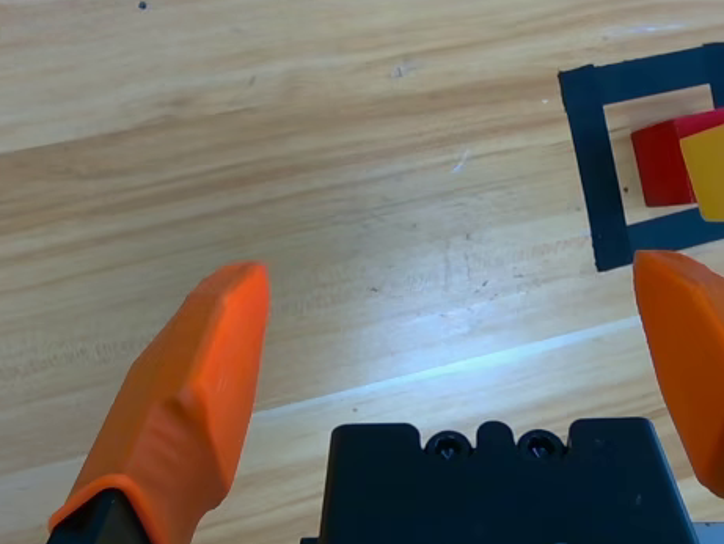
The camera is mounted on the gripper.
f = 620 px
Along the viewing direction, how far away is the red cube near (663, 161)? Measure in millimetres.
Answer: 286 mm.
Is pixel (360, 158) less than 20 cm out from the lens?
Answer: No.
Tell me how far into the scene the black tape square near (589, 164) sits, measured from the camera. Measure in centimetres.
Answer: 30.4 cm.
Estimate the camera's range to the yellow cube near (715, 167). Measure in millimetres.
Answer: 247 mm.
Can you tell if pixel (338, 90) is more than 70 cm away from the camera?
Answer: No.
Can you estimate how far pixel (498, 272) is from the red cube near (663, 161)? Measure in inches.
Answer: 3.8 in.
